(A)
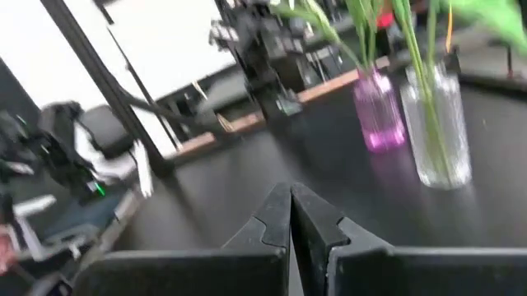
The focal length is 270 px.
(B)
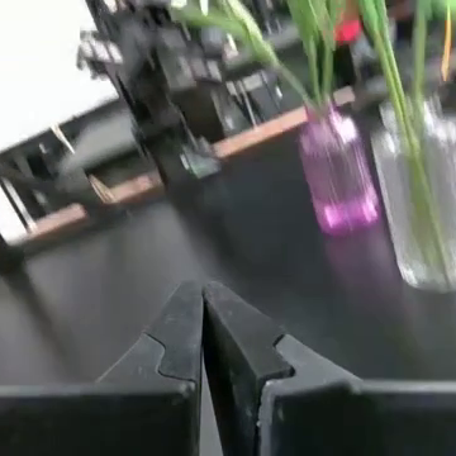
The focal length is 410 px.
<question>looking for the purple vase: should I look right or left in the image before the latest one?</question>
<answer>right</answer>
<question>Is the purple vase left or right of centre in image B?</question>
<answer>right</answer>
